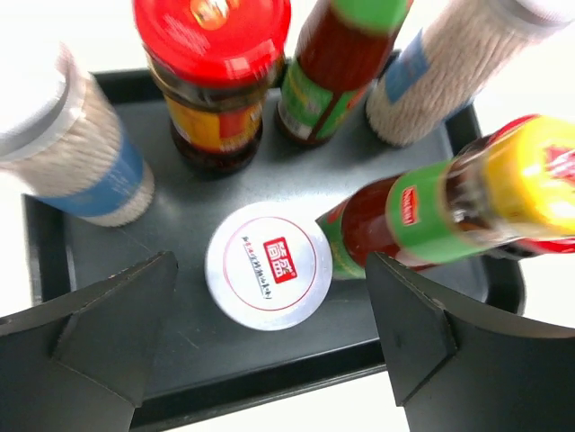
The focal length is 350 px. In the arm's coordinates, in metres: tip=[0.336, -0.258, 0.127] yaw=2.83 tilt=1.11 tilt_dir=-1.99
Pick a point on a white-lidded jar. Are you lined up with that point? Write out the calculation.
White-lidded jar: pixel (268, 256)
Going straight down, the gripper lands at: (263, 264)
Offset right in the image ≈ 0.002 m
Offset up in the image ≈ 0.004 m
Image right, in the arm's axes = (cos(yaw), sin(yaw)) = (cos(2.83), sin(2.83)) = (-0.952, 0.307)
Image up, in the arm's axes = (-sin(yaw), cos(yaw)) = (-0.307, -0.952)
Move = offset right × image right + offset up × image up = 0.002 × (-0.952, 0.307) + 0.004 × (-0.307, -0.952) = (-0.003, -0.003) m
New position = tip + move = (0.336, -0.258) + (-0.003, -0.003) = (0.333, -0.261) m
Distance to move = √((-0.003)² + (-0.003)²) = 0.004 m
Lined up (within 0.02 m)? 0.004 < 0.02, so yes
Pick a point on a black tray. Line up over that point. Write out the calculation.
Black tray: pixel (216, 368)
Going straight down, the gripper lands at: (263, 264)
Offset right in the image ≈ -0.018 m
Offset up in the image ≈ -0.064 m
Image right, in the arm's axes = (cos(yaw), sin(yaw)) = (cos(2.83), sin(2.83)) = (-0.952, 0.307)
Image up, in the arm's axes = (-sin(yaw), cos(yaw)) = (-0.307, -0.952)
Move = offset right × image right + offset up × image up = -0.018 × (-0.952, 0.307) + (-0.064) × (-0.307, -0.952) = (0.037, 0.055) m
New position = tip + move = (0.336, -0.258) + (0.037, 0.055) = (0.373, -0.203) m
Distance to move = √(0.037² + 0.055²) = 0.066 m
Lined up before the move (within 0.02 m)? 0.066 ≥ 0.02, so no
